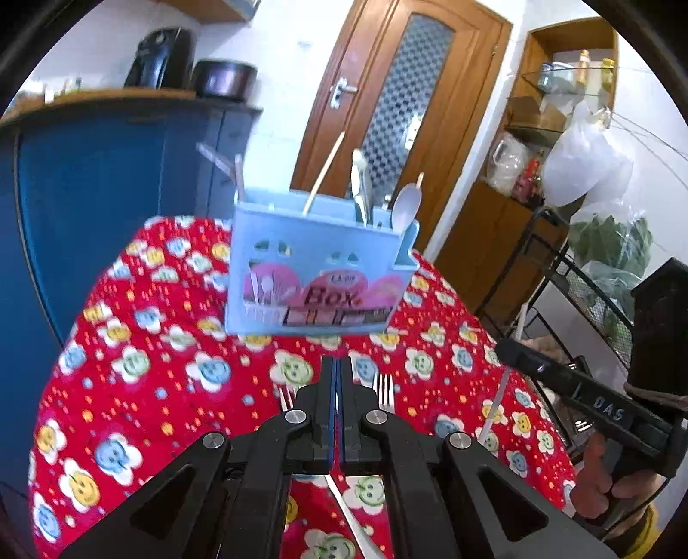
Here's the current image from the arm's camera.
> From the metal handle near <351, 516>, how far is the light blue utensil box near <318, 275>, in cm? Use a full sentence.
The metal handle near <351, 516> and the light blue utensil box near <318, 275> sit about 19.8 cm from each other.
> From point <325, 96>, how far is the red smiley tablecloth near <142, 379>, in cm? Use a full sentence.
Point <325, 96> and the red smiley tablecloth near <142, 379> sit about 138.3 cm from each other.
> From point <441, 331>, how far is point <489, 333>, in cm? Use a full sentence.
Point <441, 331> and point <489, 333> sit about 24.2 cm from each other.
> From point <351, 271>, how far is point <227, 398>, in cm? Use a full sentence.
Point <351, 271> and point <227, 398> sit about 15.3 cm from each other.
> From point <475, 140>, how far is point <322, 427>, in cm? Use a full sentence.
Point <475, 140> and point <322, 427> sit about 160.1 cm from each other.
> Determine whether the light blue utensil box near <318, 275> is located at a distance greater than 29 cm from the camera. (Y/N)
N.
